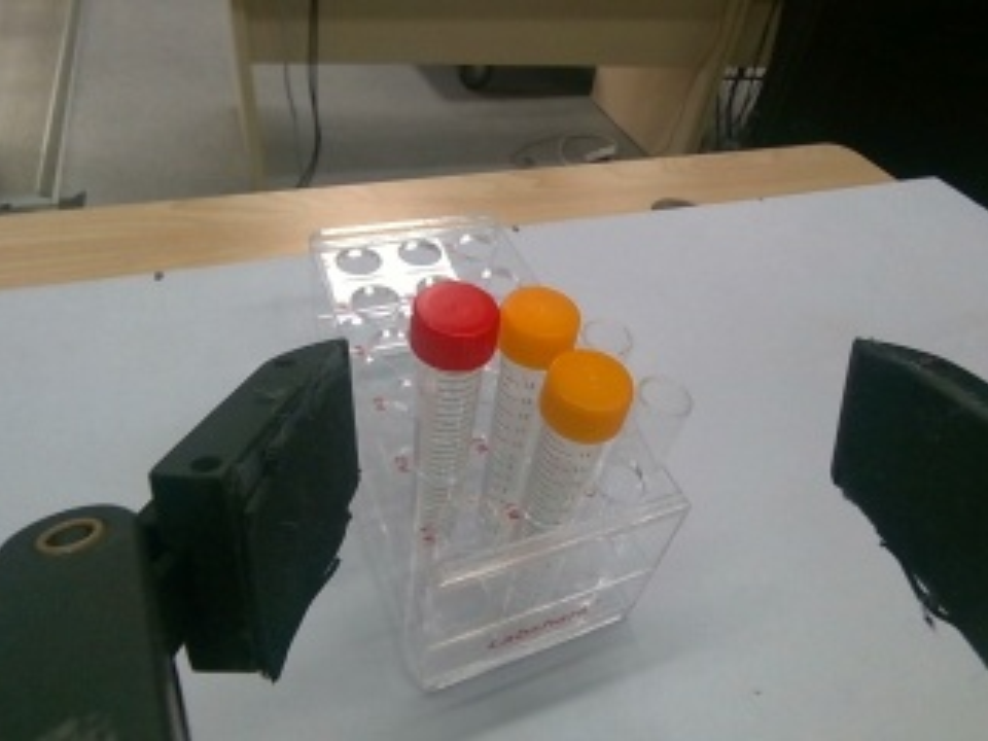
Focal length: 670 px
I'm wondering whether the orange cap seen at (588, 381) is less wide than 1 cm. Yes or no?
no
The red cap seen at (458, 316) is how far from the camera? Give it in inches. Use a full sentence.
From where the picture was taken, the red cap seen at (458, 316) is about 6.1 in away.
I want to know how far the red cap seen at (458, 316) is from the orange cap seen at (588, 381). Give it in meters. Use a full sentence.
The red cap seen at (458, 316) and the orange cap seen at (588, 381) are 0.033 m apart.
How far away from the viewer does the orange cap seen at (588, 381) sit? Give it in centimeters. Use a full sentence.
Looking through the camera, the orange cap seen at (588, 381) is about 15.4 cm away.
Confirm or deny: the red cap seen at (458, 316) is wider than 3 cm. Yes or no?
no
